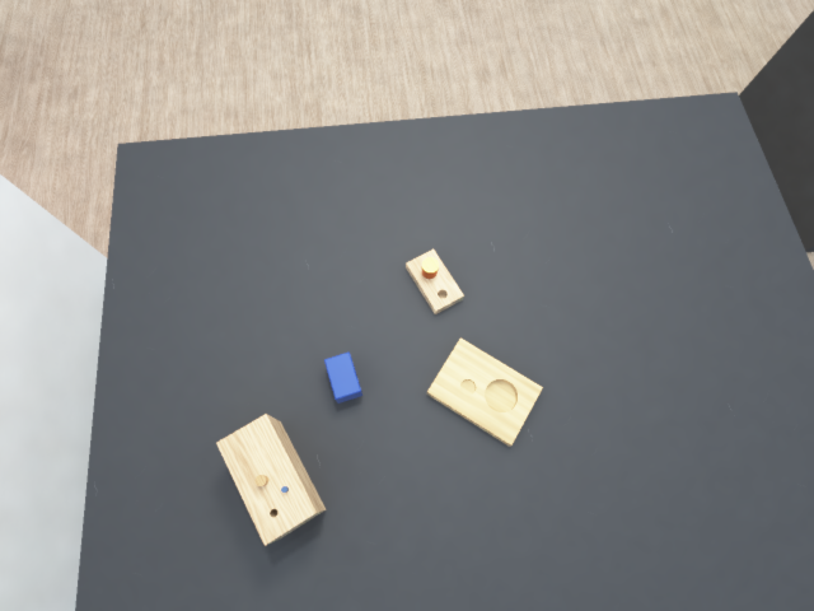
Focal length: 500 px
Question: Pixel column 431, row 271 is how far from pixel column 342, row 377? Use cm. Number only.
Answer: 13.6

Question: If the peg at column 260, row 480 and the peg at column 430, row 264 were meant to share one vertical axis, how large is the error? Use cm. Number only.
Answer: 24.9

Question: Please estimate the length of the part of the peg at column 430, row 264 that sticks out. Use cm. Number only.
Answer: 1.7

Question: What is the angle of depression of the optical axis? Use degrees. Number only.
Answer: 70

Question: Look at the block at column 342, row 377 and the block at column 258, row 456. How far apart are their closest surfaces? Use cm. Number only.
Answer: 5.5

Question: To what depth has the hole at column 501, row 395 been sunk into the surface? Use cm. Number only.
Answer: 0.9

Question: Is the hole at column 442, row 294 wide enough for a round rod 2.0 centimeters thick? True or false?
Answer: false

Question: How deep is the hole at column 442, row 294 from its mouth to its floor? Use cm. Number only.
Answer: 1.0

